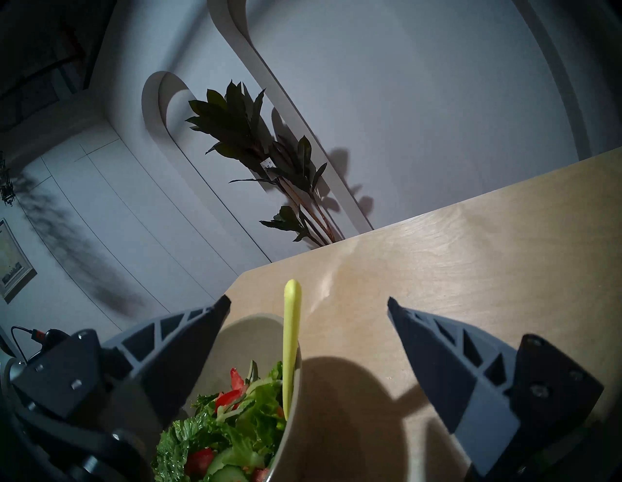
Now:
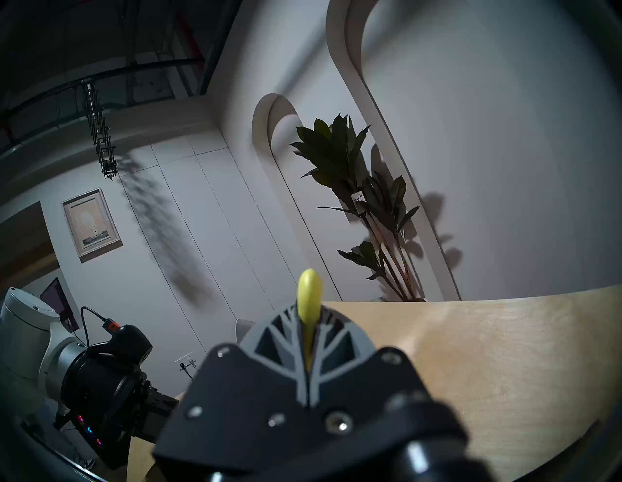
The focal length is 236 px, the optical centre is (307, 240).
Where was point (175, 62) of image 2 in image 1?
[57, 64]
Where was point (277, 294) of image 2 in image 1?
[211, 281]
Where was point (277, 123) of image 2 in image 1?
[168, 102]
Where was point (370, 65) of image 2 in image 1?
[257, 28]
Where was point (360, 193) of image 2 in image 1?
[268, 159]
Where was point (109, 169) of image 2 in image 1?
[8, 195]
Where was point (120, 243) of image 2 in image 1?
[34, 272]
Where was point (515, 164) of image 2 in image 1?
[407, 109]
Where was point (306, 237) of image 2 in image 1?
[227, 216]
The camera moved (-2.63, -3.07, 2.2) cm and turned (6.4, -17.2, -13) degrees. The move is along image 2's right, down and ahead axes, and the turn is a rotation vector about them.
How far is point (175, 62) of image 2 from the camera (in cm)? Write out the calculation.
In image 1: (57, 64)
Lens distortion: too large to triangulate
Depth by eye: about 190.2 cm
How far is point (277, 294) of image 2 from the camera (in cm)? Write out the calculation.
In image 1: (211, 281)
Lens distortion: small
With the camera's turn undone = (211, 281) rotated by (-6.4, 17.2, 13) degrees = (276, 291)
Shift in y = 291 - 294 = -3 px, too small to triangulate
Depth by eye: about 263.4 cm
